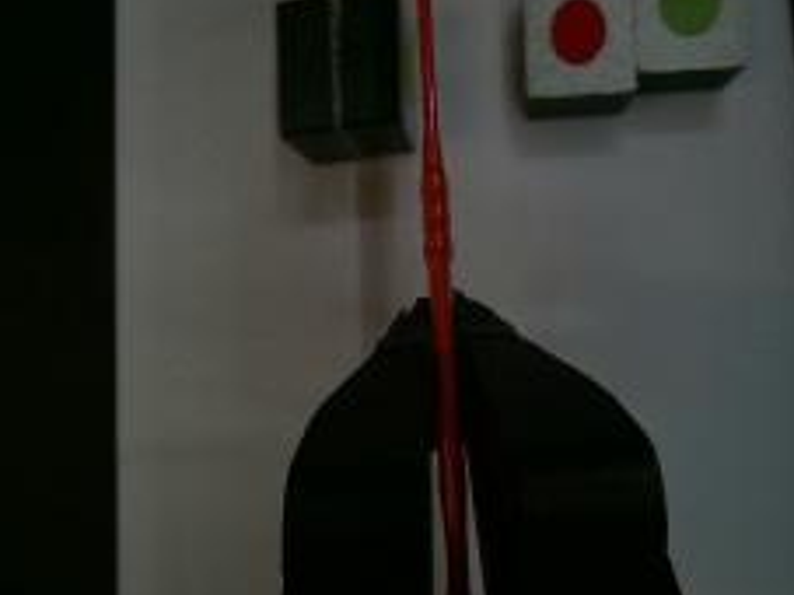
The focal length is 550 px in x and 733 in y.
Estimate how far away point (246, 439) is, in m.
0.22
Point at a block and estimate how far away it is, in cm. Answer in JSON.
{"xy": [578, 26], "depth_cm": 19.5}
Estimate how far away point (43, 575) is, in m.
0.23
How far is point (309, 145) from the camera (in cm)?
20.3
